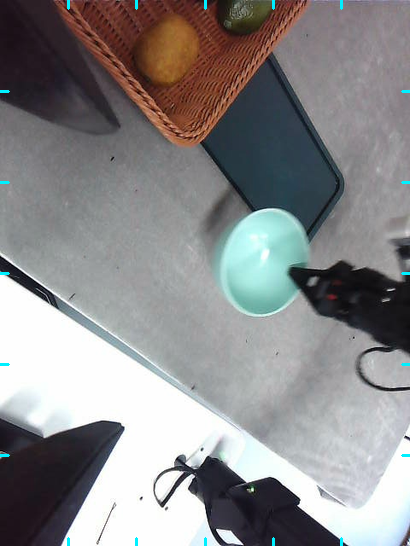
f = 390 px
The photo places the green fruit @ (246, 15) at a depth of 429 mm.
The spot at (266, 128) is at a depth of 534 mm.
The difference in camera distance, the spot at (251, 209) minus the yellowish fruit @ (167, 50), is 163 mm.
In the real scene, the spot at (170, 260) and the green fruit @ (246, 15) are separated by 289 mm, point to point.
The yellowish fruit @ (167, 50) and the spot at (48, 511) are 409 mm apart.
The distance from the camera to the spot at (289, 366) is 648 mm.
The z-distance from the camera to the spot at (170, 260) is 489 mm.
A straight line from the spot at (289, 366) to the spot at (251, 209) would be 275 mm long.
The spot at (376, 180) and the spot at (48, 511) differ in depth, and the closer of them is the spot at (48, 511).
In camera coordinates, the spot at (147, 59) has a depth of 387 mm.
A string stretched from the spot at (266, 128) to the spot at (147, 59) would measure 204 mm.
